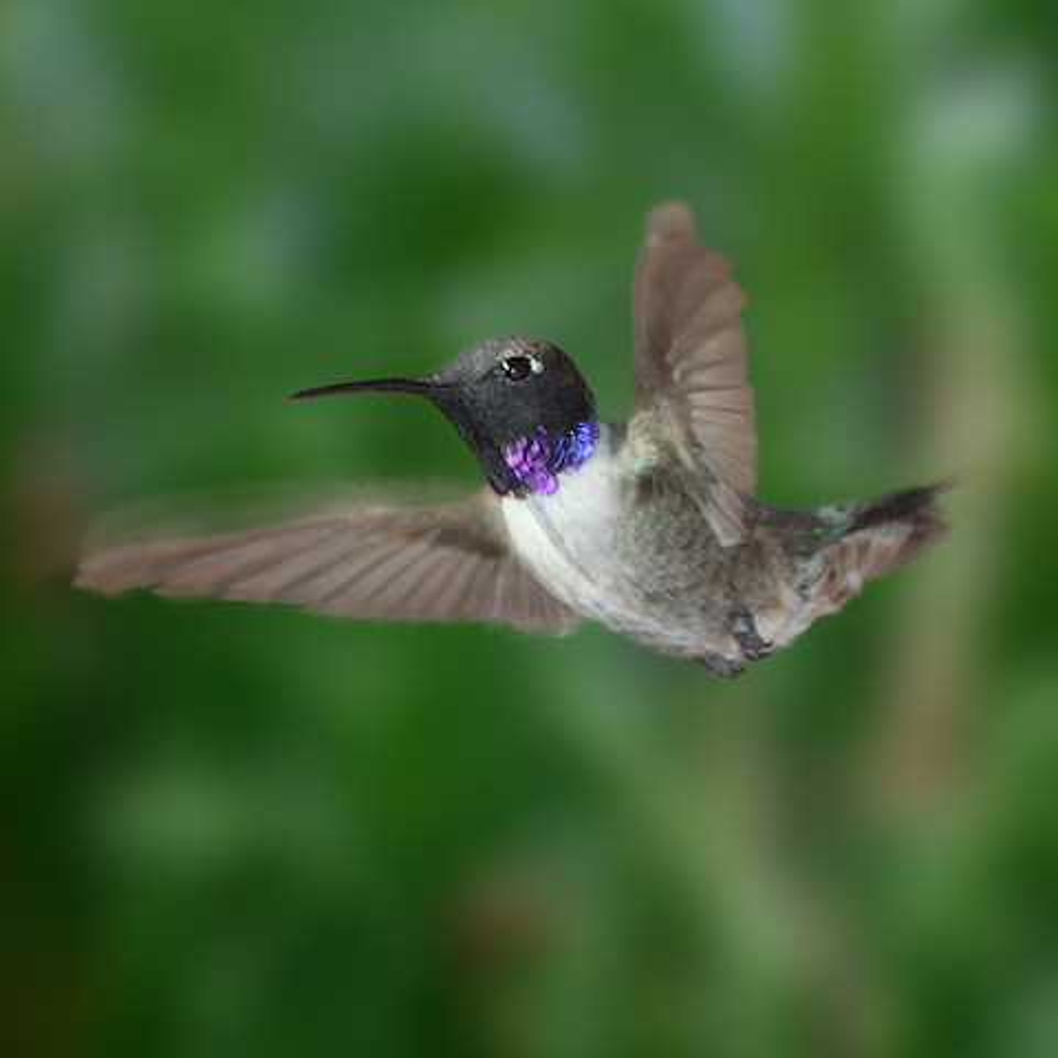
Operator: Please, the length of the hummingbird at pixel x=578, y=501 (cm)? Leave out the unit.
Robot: 11.2
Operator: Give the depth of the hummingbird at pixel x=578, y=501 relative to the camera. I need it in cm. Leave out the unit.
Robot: 24.0
